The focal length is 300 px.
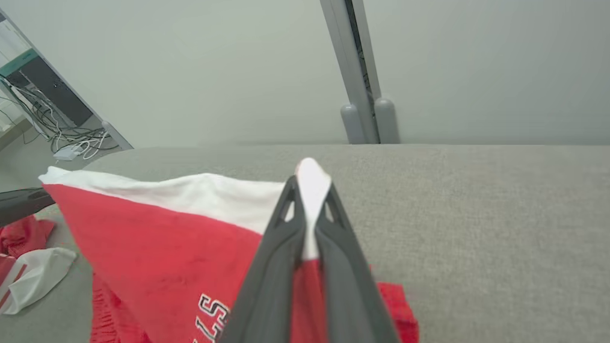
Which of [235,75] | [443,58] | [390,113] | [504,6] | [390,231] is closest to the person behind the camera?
[390,231]

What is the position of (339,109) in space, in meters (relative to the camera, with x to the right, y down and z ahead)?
(0.074, -0.134, 0.633)

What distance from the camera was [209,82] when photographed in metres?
0.729

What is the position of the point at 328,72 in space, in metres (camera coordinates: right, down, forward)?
(0.046, -0.194, 0.574)

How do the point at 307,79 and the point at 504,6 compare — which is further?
the point at 307,79

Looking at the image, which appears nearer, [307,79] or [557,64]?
[557,64]

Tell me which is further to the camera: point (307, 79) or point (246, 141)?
point (246, 141)

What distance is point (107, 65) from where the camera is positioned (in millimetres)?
837

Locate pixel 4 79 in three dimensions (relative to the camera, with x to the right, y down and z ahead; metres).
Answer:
(-1.699, -0.522, 1.618)

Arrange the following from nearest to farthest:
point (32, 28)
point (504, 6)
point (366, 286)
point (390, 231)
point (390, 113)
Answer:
point (366, 286)
point (390, 231)
point (504, 6)
point (390, 113)
point (32, 28)

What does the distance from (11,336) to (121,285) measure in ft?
0.828

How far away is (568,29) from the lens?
0.382 m

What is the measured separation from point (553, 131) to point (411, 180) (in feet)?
1.347

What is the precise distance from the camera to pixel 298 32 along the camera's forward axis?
1.756ft

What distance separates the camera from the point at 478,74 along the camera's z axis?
477mm

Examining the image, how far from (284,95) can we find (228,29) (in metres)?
0.176

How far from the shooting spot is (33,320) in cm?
29.9

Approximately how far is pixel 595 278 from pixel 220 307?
0.703ft

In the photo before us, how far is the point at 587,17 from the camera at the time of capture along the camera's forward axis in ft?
1.187

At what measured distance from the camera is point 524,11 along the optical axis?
1.271 feet

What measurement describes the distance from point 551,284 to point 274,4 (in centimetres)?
53.6

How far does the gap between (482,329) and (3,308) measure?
0.450 m

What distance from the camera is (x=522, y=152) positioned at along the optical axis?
26.6cm
